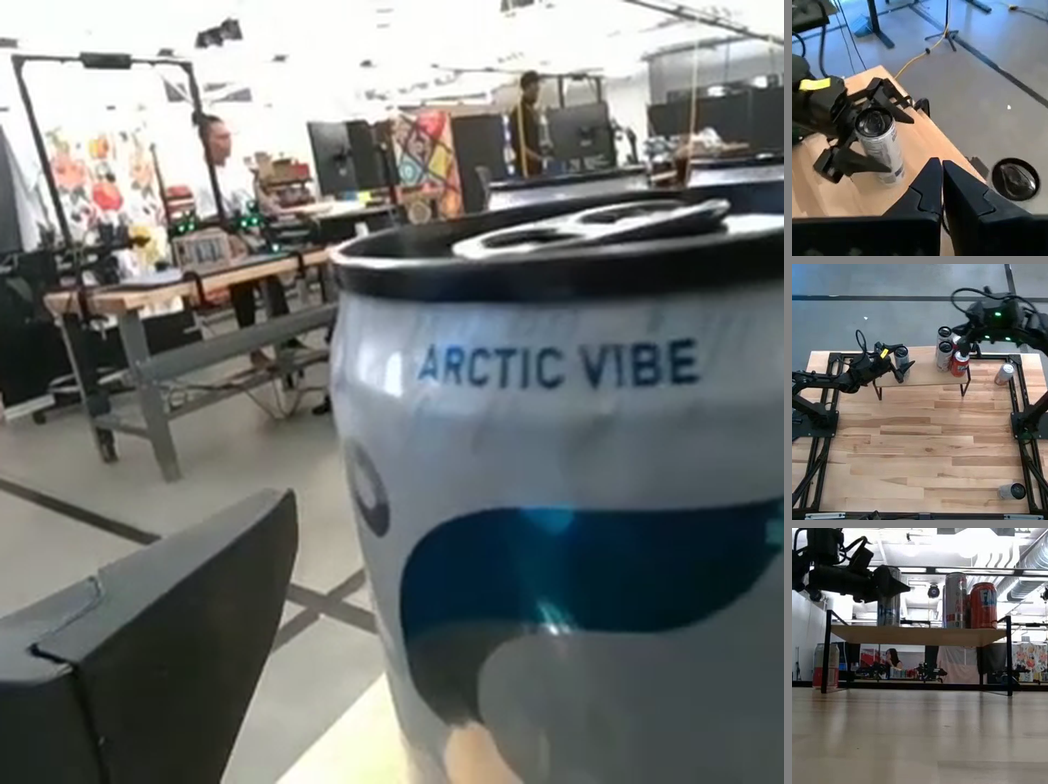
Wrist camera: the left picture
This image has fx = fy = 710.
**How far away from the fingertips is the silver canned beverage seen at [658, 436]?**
2.2 in, roughly.

